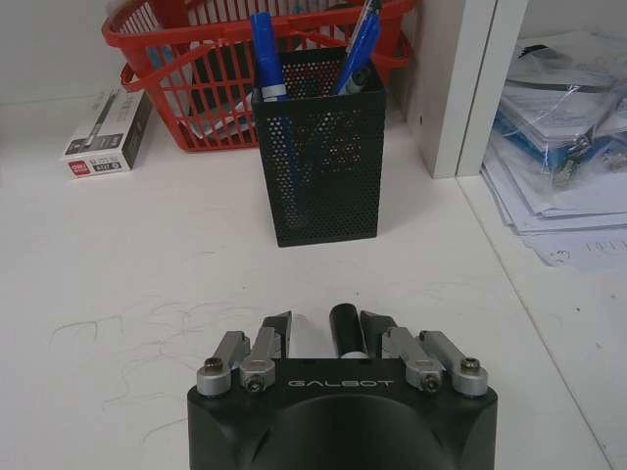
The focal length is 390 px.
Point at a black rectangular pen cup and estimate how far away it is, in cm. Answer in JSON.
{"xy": [320, 141], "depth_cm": 21.8}
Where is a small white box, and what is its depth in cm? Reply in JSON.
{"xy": [103, 146], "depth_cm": 35.2}
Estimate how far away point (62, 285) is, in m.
0.269
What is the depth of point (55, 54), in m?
0.451
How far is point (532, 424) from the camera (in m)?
0.184
